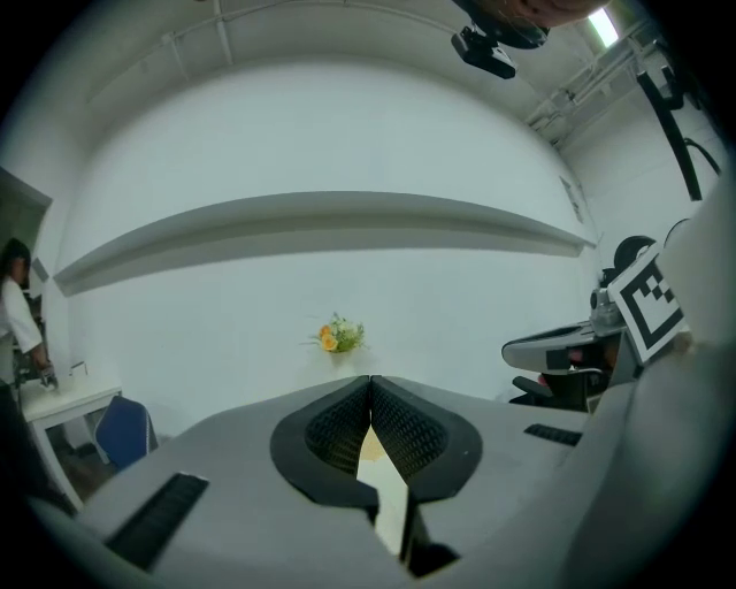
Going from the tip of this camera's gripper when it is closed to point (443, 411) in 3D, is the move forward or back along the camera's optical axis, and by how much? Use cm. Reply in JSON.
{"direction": "back", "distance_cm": 4.6}

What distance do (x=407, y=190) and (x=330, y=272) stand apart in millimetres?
436

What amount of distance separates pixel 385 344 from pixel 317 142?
0.869 meters

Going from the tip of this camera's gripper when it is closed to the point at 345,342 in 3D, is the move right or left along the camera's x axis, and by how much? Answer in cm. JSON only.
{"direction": "left", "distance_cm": 7.4}

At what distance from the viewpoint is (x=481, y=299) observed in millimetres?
800

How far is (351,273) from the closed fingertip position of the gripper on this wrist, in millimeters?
601

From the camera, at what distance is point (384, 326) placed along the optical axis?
0.689m

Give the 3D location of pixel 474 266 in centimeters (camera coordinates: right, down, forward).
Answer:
(55.4, -13.8, 81.8)

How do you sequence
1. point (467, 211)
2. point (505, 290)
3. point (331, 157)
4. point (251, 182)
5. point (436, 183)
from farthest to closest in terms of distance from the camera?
point (505, 290) > point (467, 211) > point (436, 183) > point (331, 157) > point (251, 182)

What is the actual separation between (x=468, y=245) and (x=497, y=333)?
495mm

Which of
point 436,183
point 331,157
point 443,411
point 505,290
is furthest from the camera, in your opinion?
point 505,290

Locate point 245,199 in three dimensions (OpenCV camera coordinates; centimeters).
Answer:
(-42.1, -32.2, 48.3)

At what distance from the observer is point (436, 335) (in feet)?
2.384

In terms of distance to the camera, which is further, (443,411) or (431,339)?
(431,339)

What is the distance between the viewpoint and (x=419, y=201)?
0.654m

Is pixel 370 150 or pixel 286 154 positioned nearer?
pixel 286 154

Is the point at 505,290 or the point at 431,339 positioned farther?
the point at 505,290

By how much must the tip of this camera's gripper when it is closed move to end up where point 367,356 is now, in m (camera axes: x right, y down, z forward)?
(-0.010, 0.196, 0.551)

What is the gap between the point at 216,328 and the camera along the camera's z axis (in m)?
0.559

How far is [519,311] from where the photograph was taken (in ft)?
2.792

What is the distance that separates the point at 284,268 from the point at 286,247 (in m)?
0.087

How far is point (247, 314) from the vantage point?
1.944 feet

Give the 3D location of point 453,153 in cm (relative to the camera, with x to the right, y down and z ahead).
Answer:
(43.6, -71.1, 69.2)

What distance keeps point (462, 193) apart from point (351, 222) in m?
0.517

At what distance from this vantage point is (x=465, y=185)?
26.31 inches

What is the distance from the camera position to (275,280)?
63.0cm

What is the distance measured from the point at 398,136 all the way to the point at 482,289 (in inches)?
33.73
